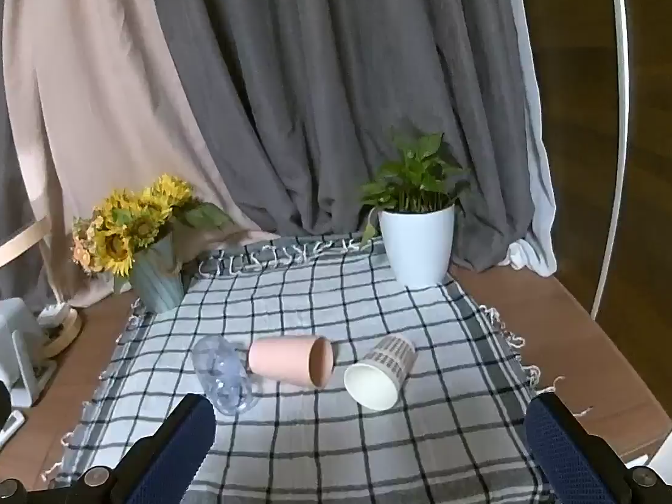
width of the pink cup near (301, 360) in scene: 6.6 cm
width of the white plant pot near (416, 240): 12.0 cm
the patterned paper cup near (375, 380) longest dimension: 10.8 cm
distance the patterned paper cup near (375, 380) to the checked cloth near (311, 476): 14.2 cm
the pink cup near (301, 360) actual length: 12.4 cm
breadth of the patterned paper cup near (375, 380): 6.2 cm
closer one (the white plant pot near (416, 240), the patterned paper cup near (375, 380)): the patterned paper cup
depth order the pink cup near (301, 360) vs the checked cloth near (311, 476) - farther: the pink cup
